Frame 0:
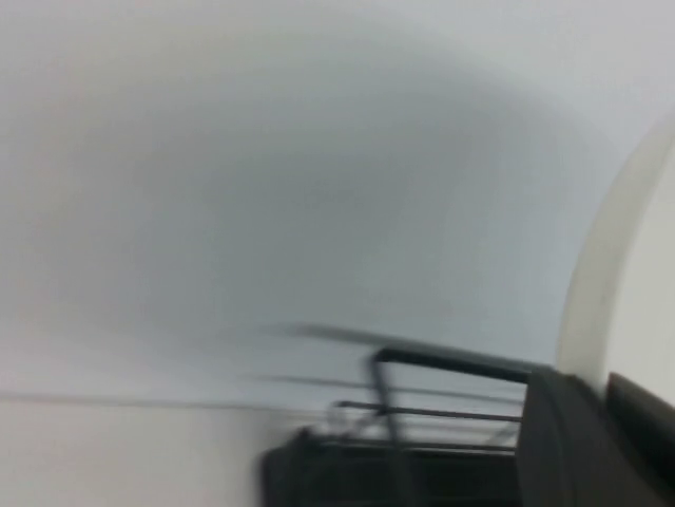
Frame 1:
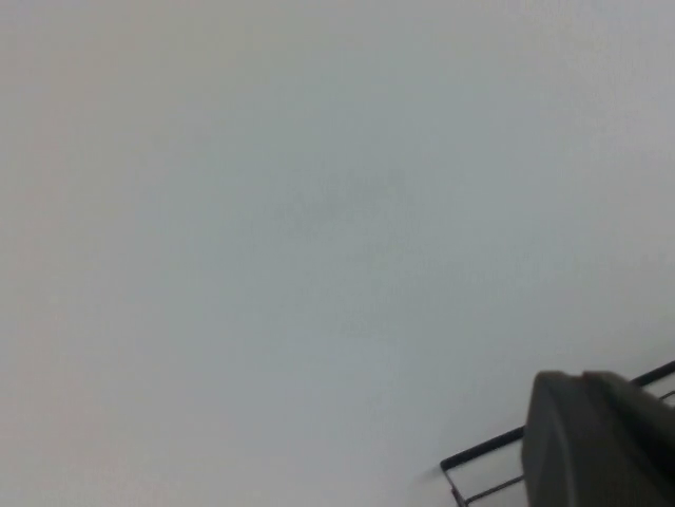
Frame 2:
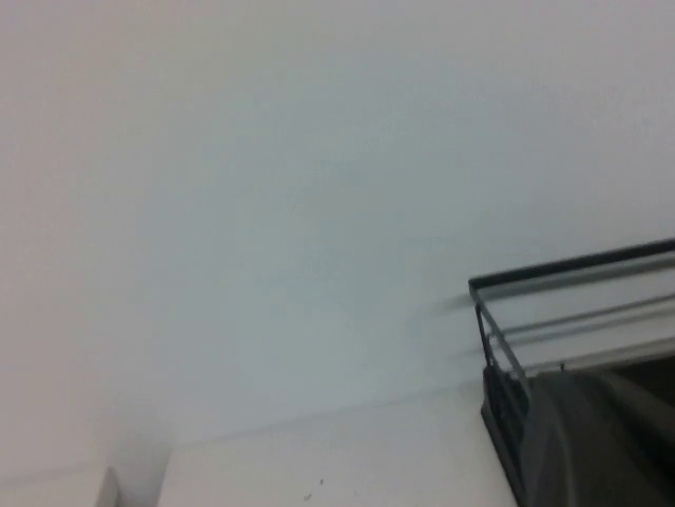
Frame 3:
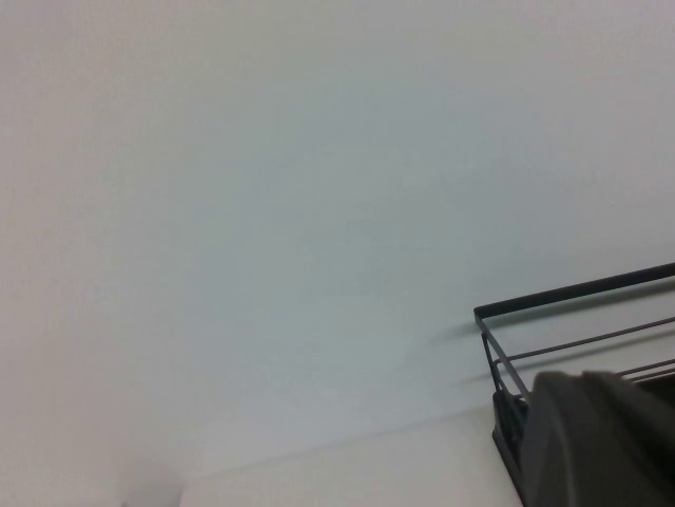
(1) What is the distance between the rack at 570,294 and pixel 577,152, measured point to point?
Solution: 0.123 m
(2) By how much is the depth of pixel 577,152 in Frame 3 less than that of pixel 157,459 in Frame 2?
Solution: 0.111 m
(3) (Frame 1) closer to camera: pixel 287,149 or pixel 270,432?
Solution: pixel 287,149
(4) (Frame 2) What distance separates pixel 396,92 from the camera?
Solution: 0.499 m
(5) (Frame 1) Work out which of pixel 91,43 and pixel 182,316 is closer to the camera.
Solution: pixel 91,43
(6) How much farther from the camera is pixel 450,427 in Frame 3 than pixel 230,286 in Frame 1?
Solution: 0.082 m
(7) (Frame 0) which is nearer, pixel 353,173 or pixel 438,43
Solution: pixel 438,43
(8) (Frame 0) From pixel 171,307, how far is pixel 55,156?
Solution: 0.103 m
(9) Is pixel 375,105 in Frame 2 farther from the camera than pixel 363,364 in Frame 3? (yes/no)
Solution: no
